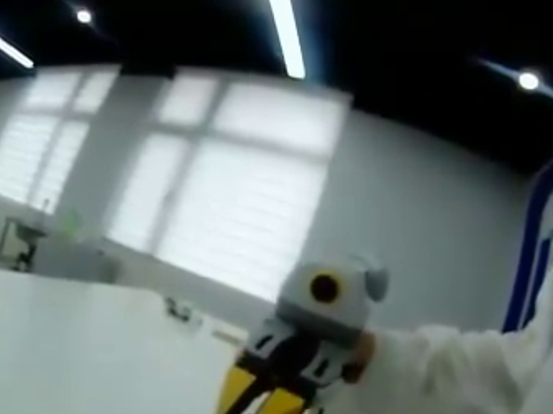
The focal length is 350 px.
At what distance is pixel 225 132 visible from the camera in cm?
272.9

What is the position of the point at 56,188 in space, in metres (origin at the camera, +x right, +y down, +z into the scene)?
(-1.989, -0.258, 2.762)

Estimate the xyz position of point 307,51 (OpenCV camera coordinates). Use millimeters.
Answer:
(265, -1280, 2657)

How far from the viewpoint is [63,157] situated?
2.84 metres

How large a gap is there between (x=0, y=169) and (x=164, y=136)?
80.06 inches

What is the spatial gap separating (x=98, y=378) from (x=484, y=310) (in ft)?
8.23

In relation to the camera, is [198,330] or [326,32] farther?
[326,32]

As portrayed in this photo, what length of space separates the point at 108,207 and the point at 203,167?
2.848 feet

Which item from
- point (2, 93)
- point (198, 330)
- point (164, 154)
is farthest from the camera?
point (2, 93)

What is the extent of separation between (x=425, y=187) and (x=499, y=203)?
2.161 ft

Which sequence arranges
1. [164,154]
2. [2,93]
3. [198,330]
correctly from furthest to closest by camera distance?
[2,93]
[164,154]
[198,330]

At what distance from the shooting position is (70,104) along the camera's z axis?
3.01 m

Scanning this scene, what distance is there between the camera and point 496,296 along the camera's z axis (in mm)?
2182

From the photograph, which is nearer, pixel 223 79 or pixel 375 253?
pixel 375 253

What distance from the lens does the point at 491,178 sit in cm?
243.3

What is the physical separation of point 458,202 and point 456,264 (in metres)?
0.48

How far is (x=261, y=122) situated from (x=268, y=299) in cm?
136.3

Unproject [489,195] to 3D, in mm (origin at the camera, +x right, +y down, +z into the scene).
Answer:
(1670, -171, 2397)

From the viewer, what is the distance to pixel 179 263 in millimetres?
2483

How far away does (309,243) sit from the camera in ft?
7.97

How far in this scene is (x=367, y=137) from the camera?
8.567 ft

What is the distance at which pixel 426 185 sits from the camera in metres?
2.46

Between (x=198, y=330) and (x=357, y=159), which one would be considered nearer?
(x=198, y=330)
